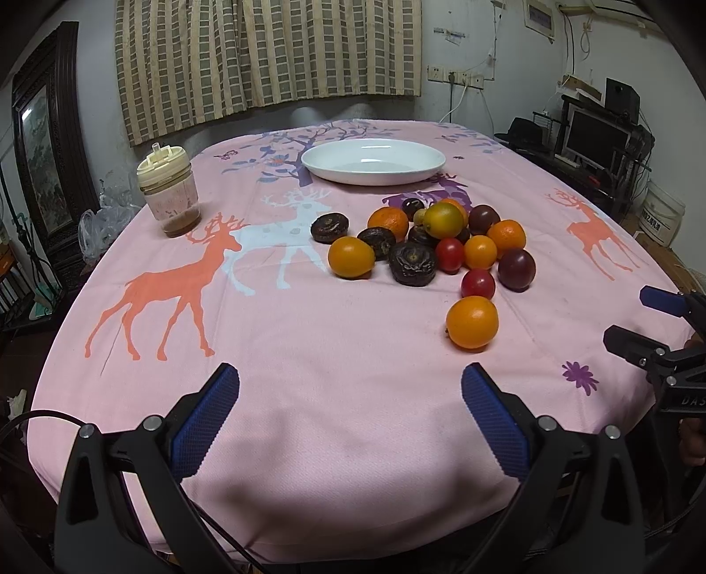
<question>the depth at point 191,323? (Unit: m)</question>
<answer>0.213 m</answer>
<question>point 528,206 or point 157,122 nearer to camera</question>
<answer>Point 528,206</answer>
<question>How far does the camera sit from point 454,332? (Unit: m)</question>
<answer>0.175 m</answer>
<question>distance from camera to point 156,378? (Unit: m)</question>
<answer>0.172 m</answer>
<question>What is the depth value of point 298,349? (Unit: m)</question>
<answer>0.191 m</answer>
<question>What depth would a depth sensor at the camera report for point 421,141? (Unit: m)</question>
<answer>0.619 m</answer>
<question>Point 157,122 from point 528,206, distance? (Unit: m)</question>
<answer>1.390 m</answer>
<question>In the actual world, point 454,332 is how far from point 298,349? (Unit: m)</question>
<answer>0.111 m</answer>
